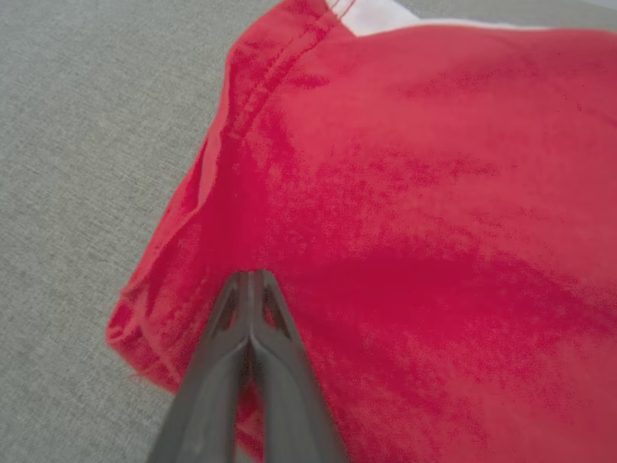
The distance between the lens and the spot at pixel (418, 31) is 0.161 metres.
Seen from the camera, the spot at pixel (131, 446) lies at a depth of 0.104 metres.
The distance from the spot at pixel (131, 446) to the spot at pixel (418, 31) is 0.185 metres.
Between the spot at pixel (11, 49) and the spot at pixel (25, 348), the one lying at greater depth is the spot at pixel (11, 49).
